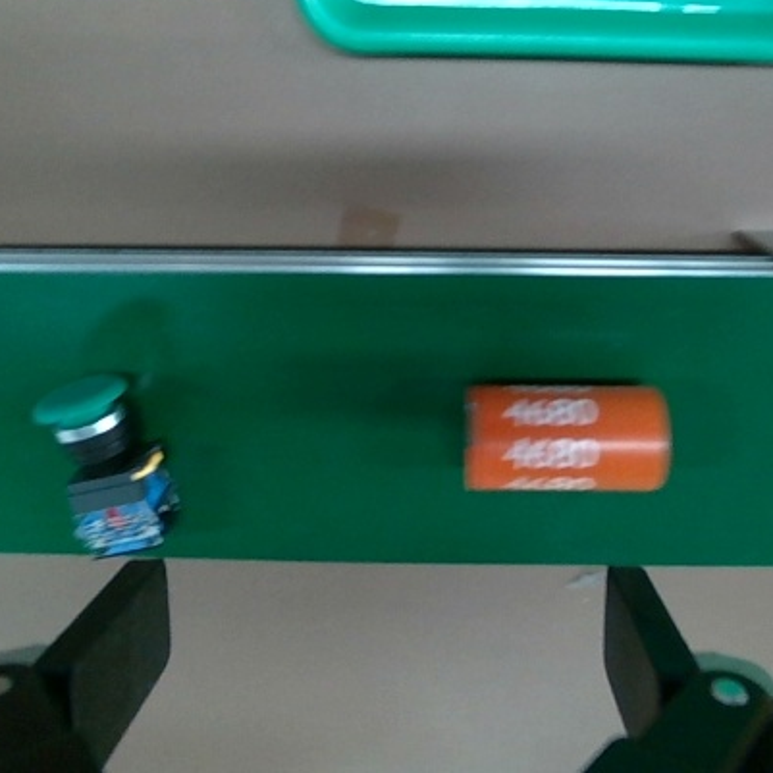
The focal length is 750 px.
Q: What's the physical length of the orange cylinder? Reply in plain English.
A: It's 0.079 metres long.
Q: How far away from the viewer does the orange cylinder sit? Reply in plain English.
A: I'd estimate 0.291 metres.
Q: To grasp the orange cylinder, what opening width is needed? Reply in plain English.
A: 0.041 metres wide.
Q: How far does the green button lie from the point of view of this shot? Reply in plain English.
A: About 0.322 metres.
